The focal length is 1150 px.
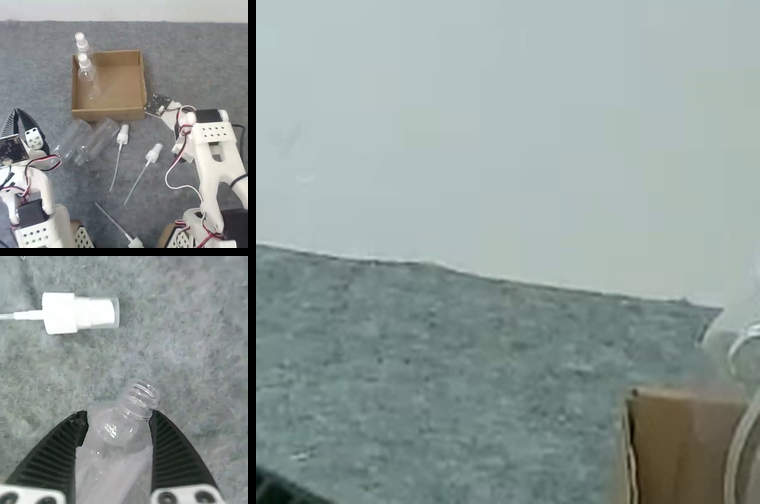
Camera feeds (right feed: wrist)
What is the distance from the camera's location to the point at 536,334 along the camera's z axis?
471mm

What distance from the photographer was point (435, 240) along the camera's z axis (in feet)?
1.678

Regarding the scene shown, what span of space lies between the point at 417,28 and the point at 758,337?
0.231 metres

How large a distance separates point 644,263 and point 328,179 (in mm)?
141

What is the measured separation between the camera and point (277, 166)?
504 mm

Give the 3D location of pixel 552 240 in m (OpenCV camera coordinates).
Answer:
(0.019, -0.005, 0.505)

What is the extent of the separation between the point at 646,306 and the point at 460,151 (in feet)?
0.335

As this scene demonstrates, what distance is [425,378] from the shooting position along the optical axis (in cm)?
43.7

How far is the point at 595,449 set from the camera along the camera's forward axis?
0.408 meters

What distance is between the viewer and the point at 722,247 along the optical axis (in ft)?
1.632

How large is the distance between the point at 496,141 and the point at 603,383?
112 millimetres

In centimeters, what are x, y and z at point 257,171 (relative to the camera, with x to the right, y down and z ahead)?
(-11.2, -3.6, 50.6)

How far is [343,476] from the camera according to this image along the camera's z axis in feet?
1.240

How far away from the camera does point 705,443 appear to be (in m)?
0.330

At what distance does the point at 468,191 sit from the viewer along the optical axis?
499mm

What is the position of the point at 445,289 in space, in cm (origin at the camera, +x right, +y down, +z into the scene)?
(-2.7, 1.6, 49.7)

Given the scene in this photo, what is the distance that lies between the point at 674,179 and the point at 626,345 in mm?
71

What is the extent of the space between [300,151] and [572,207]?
0.120m
